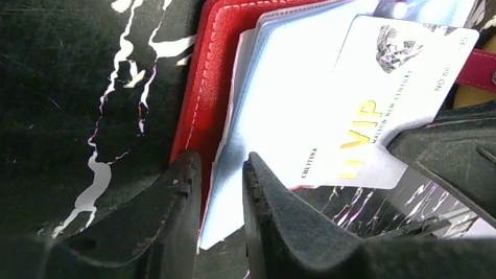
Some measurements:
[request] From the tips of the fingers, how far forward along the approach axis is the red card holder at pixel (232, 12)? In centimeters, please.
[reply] 1.4 cm along the approach axis.
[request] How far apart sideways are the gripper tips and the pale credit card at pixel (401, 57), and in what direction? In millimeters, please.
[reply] 69 mm to the right, roughly.
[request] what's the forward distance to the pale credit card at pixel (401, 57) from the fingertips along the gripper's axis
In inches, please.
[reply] 1.6 in more.
